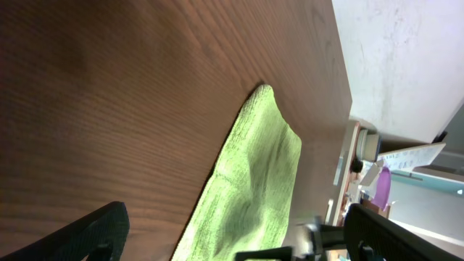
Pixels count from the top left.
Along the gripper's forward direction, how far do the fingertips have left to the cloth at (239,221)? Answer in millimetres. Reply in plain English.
The cloth at (239,221): 186 mm.
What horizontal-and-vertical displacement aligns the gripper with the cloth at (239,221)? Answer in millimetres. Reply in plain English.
Go 9 mm right and 204 mm down.
